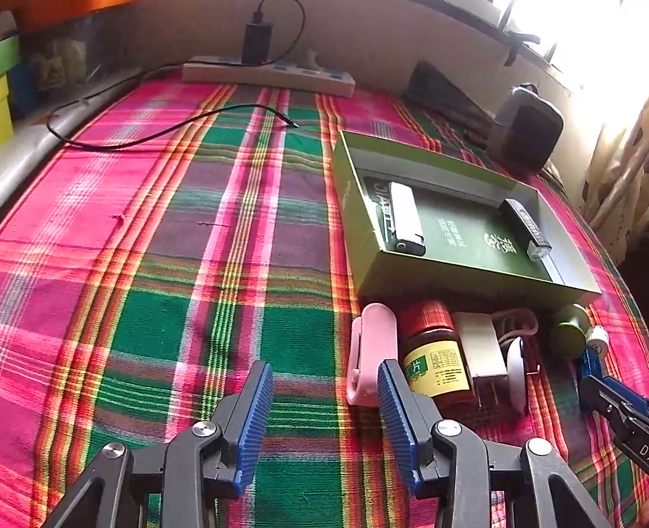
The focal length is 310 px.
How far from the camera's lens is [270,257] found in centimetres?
18.3

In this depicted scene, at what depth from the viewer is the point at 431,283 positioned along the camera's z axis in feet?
0.55

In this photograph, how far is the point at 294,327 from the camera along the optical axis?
6.15 inches

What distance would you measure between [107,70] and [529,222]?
0.64 metres

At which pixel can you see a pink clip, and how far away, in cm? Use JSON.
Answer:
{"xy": [369, 354], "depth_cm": 13.1}

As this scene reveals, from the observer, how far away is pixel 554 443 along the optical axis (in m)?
0.14

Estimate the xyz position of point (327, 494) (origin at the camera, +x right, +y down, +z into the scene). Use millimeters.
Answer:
(2, 96, 106)

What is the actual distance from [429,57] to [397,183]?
38.8cm

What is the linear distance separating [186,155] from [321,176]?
117mm

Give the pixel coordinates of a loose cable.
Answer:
[161,130]

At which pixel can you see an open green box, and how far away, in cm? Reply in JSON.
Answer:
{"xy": [451, 288], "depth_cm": 17.2}

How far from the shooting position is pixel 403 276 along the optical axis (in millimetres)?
162

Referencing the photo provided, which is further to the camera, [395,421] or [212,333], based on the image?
[212,333]

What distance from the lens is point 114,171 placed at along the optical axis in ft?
0.68

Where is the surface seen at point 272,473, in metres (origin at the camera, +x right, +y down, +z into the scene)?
(-0.022, 0.086, 0.107)

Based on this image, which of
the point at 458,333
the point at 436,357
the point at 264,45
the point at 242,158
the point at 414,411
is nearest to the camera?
the point at 414,411

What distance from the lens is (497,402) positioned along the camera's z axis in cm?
15.1

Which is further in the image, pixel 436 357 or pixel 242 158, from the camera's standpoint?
pixel 242 158

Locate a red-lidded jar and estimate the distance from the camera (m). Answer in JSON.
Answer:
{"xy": [435, 354], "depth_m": 0.130}

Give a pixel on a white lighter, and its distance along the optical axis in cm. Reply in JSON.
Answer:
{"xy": [408, 217], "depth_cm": 22.2}

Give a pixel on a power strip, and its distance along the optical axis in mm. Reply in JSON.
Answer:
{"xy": [268, 75], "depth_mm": 387}

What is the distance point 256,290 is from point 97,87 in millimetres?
460

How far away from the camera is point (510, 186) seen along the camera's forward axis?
292mm
